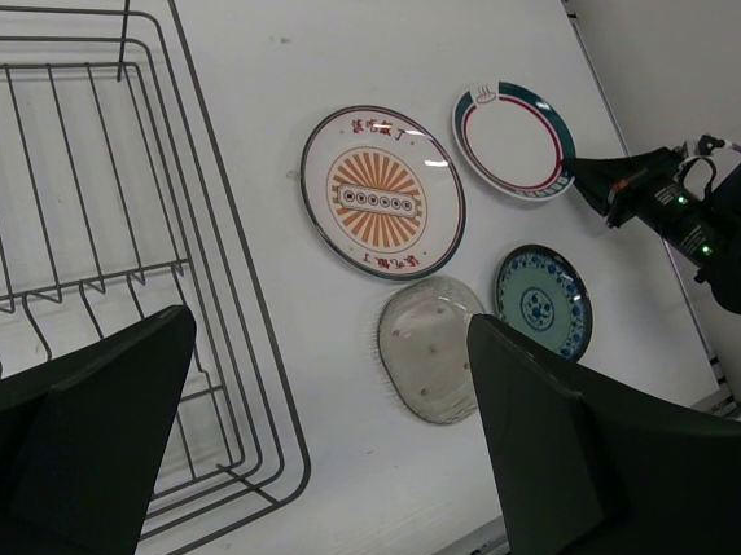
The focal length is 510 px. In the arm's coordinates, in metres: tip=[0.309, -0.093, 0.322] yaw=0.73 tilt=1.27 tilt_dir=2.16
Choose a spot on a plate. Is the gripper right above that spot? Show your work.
Plate: at (381, 181)
Spot straight below the gripper: (179, 402)
Offset right in the image: about 0.182 m
Offset up in the image: about 0.244 m
Image right, in the arm's axes = (cos(yaw), sin(yaw)) = (cos(0.73), sin(0.73)) = (0.745, 0.667)
Image up, in the arm's axes = (-sin(yaw), cos(yaw)) = (-0.667, 0.745)
Move = offset right * image right + offset up * image up = 0.182 * (0.745, 0.667) + 0.244 * (-0.667, 0.745) = (-0.027, 0.303) m
New position = tip + move = (0.309, -0.093) + (-0.027, 0.303) = (0.282, 0.210) m
Distance to move = sqrt((-0.027)^2 + 0.303^2) = 0.304 m
Lined up (within 0.02 m)? 0.304 >= 0.02, so no
